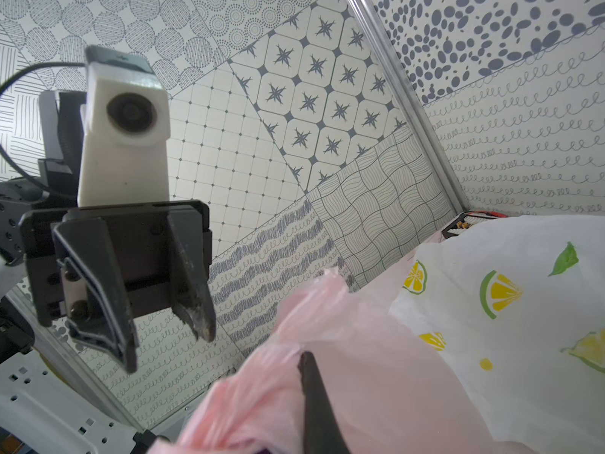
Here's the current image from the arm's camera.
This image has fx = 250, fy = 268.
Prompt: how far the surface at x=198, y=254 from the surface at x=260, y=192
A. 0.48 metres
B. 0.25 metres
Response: A. 0.48 metres

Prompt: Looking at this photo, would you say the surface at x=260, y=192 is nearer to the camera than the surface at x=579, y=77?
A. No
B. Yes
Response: A. No

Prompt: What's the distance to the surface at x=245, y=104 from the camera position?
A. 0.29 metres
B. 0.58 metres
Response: B. 0.58 metres

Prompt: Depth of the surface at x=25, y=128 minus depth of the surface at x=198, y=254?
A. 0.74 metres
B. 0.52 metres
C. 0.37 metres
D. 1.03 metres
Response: C. 0.37 metres

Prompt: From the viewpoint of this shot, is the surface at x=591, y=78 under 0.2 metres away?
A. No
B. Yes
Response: A. No

